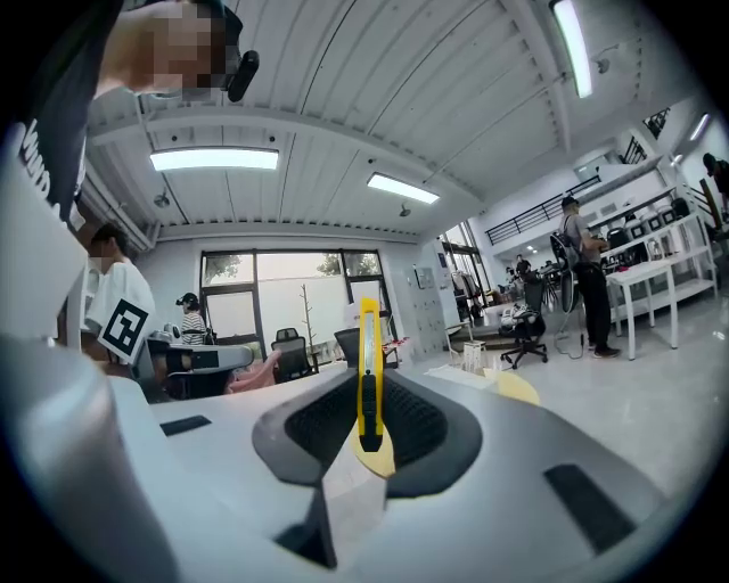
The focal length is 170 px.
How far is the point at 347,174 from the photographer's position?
2.064 m

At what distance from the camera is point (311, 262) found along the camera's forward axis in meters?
3.338

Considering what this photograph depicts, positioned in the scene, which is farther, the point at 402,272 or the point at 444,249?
the point at 444,249

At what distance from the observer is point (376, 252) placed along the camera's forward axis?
13.668 ft

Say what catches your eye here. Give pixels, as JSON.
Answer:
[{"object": "knife", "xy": [367, 366]}]

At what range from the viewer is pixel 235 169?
1459mm

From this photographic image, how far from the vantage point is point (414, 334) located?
3293 millimetres

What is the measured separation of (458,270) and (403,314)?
2474 millimetres

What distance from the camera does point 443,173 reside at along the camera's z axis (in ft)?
7.172

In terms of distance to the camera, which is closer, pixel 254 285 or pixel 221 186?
pixel 221 186

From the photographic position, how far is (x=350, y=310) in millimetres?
2778

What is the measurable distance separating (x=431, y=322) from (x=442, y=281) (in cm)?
114.8

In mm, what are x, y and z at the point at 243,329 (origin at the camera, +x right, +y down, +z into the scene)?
(-2071, 704, 2454)

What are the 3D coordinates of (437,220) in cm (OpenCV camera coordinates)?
(165.8, -159.0, 376.7)

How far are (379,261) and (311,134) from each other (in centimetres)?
307.3

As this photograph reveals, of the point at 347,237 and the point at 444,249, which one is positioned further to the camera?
the point at 444,249

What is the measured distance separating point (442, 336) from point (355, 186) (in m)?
3.298

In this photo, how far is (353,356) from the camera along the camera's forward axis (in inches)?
71.74
